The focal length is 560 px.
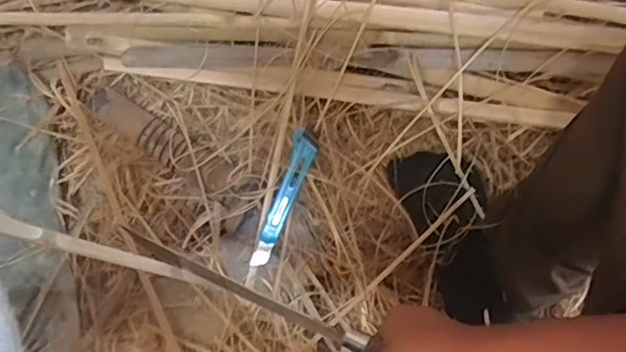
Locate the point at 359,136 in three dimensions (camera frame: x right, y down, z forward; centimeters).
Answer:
(6.0, -5.1, 71.8)

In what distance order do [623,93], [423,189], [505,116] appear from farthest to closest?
[423,189] > [505,116] > [623,93]

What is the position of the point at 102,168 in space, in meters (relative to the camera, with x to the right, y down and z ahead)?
(-0.275, -0.009, 0.727)

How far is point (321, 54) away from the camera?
67.4 cm

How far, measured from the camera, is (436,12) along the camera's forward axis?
0.641 metres

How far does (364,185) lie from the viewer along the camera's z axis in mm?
706

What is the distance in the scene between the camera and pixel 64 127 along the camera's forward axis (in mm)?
758

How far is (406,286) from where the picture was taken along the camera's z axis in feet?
2.261

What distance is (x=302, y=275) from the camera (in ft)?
2.171

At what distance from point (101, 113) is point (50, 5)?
0.226m

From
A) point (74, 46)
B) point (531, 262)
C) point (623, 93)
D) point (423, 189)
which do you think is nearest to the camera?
point (623, 93)

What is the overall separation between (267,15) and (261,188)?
0.712 feet

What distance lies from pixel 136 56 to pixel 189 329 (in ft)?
1.195

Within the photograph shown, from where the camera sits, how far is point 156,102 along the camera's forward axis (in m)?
0.763

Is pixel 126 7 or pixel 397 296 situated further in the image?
pixel 126 7

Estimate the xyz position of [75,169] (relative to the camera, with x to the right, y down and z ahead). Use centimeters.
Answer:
(-32.1, -0.8, 75.2)

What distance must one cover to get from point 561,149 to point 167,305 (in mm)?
457

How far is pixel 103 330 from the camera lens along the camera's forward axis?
0.692m

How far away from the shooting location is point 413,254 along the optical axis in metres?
0.664

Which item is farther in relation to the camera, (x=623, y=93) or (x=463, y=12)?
(x=463, y=12)

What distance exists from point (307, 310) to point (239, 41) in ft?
1.143

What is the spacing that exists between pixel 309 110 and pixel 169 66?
8.19 inches
